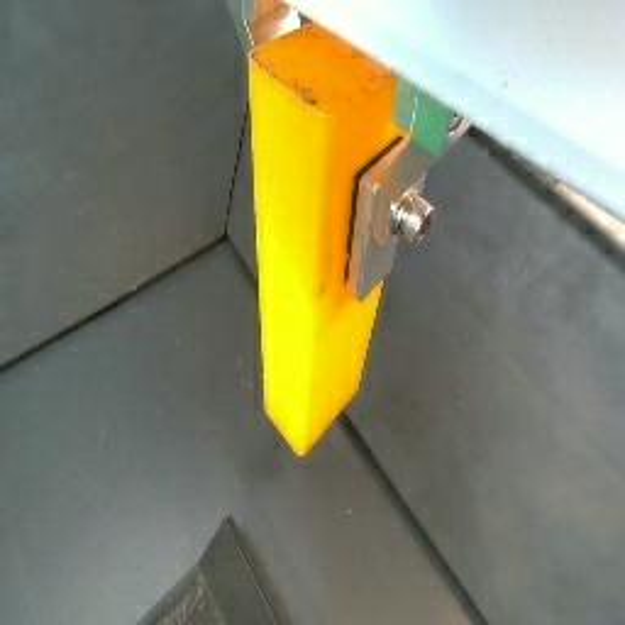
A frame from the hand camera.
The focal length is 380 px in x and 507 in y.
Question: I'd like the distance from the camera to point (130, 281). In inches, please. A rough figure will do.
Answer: Around 15 in.

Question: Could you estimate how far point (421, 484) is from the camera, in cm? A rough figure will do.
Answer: 30 cm or so.

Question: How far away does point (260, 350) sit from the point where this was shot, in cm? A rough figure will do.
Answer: 37 cm, roughly.

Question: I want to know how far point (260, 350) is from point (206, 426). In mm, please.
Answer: Estimated: 75 mm.

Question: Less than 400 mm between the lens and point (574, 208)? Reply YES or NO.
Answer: YES

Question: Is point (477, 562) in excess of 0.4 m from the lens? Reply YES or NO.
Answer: NO

